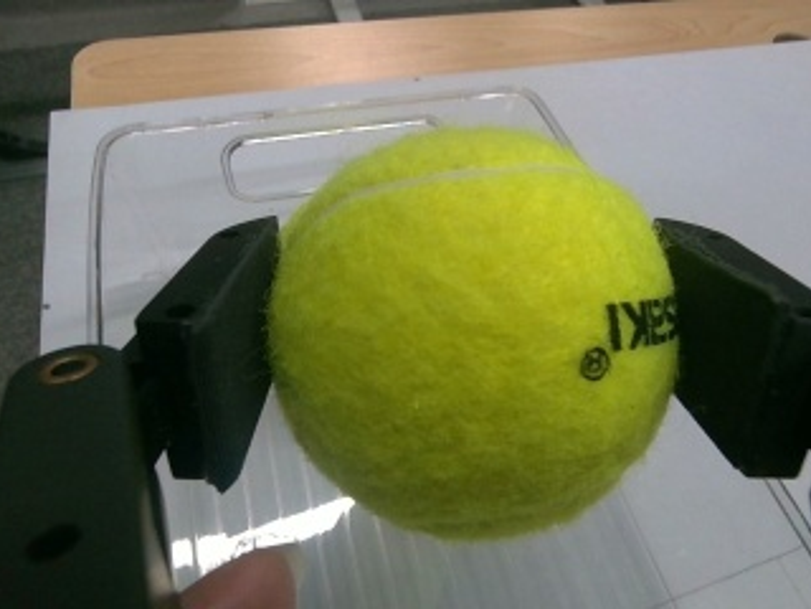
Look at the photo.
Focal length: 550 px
1. The tennis ball near column 475, row 343 — how wide is it in reality?
[a] 3.8cm
[b] 6.5cm
b
